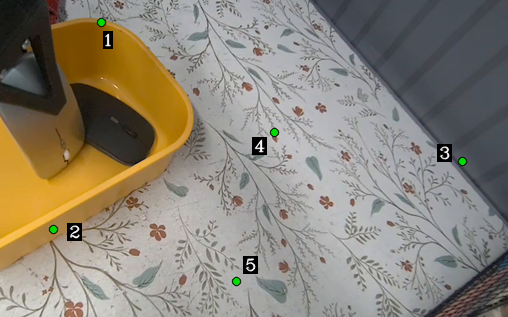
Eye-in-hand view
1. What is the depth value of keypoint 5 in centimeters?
30.5 cm
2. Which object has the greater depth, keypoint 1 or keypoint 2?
Keypoint 1
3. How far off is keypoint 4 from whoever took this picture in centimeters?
43.0 cm
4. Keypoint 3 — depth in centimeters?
56.9 cm
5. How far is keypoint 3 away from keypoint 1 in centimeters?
53.4 cm
